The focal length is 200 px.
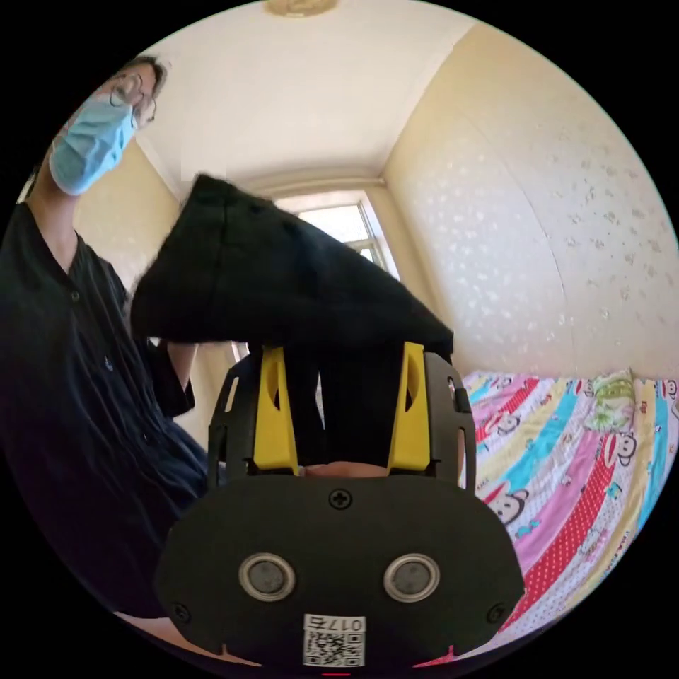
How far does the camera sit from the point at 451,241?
155.4 centimetres

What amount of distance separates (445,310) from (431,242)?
0.752 m

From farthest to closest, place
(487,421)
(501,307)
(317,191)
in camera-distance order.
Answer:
1. (317,191)
2. (501,307)
3. (487,421)

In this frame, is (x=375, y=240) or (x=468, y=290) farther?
(x=375, y=240)

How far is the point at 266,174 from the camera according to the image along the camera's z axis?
5.559ft

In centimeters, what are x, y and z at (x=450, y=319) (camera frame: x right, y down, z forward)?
(118.5, -28.9, 190.4)

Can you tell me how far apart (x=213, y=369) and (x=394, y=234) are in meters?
2.499

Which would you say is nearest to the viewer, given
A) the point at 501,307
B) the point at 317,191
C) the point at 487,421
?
the point at 487,421

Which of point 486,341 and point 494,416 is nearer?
point 494,416

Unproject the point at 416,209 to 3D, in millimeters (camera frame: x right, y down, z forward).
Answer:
(866, -1538, 1825)

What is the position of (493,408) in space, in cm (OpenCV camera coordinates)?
(96.3, 38.6, 98.4)

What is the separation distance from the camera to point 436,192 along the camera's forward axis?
4.750 feet

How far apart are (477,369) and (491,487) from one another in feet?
4.756

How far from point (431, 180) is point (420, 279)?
3.615 ft

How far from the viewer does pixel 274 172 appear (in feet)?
5.600

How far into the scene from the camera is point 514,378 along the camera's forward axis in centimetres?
115.8

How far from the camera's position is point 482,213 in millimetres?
1110

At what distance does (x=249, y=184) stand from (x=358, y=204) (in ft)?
4.687

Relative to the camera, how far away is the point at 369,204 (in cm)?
208.4

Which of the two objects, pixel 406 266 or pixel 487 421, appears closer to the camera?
pixel 487 421

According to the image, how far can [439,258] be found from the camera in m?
1.795

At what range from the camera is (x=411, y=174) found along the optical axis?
5.354 ft

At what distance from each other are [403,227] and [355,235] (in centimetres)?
61.5
